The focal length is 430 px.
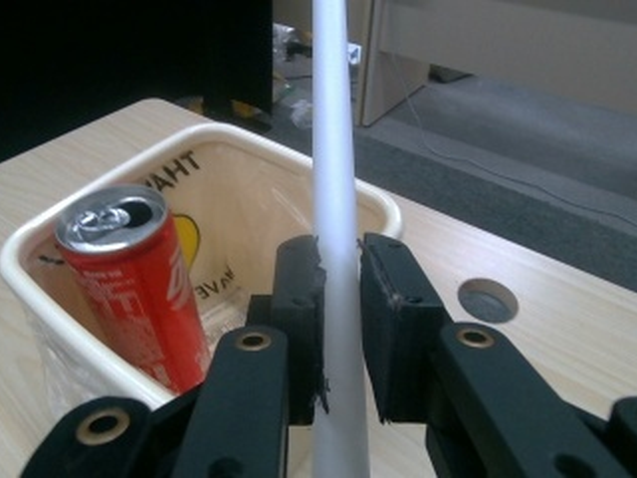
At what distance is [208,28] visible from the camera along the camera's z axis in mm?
1460

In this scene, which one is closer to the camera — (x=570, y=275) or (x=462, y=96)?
(x=570, y=275)

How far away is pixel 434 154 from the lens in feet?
5.706

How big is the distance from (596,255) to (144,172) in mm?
1468

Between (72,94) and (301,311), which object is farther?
(72,94)

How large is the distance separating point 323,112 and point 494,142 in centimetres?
186.6

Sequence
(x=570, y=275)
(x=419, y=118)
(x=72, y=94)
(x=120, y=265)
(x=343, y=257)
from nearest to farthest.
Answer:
(x=343, y=257)
(x=120, y=265)
(x=570, y=275)
(x=72, y=94)
(x=419, y=118)

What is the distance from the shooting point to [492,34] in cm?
144.8

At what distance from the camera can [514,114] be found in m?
1.992

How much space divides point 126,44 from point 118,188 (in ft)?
3.684

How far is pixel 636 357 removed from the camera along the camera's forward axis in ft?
1.122

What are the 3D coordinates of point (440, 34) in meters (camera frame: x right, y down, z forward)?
(0.430, -0.719, 1.542)

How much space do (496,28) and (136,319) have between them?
1565 millimetres

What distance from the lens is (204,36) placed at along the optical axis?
1.442 m

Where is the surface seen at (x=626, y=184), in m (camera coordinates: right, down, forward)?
(1.126, -0.200, 1.633)

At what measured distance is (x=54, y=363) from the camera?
20.8 cm

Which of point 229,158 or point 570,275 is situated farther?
point 570,275

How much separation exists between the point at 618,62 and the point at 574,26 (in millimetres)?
163

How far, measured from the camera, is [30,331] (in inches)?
13.27

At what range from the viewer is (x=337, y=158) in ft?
0.384

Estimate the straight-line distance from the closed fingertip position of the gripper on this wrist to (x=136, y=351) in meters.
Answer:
0.169

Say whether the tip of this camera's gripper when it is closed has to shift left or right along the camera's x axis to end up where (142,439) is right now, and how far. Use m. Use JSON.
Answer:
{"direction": "left", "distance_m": 0.026}

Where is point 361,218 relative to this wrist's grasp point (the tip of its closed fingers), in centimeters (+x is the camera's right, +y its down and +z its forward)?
(2.1, -2.1, 13.8)

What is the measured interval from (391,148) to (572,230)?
70.8 cm

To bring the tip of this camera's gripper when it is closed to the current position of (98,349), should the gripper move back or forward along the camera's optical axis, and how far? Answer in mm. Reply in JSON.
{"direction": "forward", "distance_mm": 50}

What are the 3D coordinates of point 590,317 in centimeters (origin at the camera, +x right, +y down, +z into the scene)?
(22.5, 6.5, 36.7)

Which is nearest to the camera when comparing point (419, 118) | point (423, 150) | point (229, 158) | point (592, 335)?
point (229, 158)
